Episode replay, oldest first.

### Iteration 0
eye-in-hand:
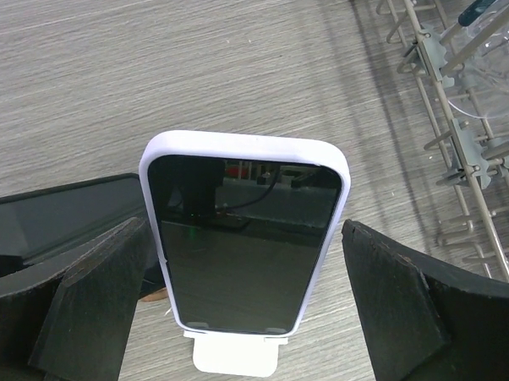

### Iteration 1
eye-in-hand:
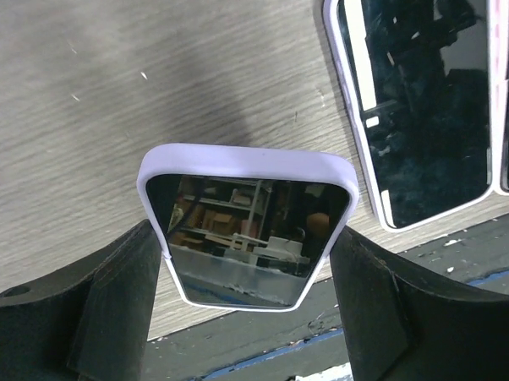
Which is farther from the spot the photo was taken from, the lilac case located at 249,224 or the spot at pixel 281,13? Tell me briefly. It's the spot at pixel 281,13.
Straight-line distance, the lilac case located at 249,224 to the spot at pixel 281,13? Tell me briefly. approx 9.8 centimetres
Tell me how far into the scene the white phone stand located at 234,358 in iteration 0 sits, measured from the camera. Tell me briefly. The camera is 25.6 centimetres from the white phone stand located at 234,358 in iteration 0.
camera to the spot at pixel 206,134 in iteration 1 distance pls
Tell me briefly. Somewhere near 17.4 centimetres.
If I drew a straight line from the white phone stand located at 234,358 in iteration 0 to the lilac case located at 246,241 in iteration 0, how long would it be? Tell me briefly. About 15.8 centimetres, straight-line.
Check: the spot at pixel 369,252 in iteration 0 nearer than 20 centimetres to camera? Yep.
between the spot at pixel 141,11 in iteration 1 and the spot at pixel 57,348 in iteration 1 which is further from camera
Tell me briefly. the spot at pixel 141,11 in iteration 1
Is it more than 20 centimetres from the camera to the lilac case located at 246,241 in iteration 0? Nope.
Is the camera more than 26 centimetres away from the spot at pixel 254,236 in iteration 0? Nope.
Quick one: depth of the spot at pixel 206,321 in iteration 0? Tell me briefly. Estimated at 20.0 centimetres.
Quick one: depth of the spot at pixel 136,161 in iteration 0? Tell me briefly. Approximately 29.3 centimetres.
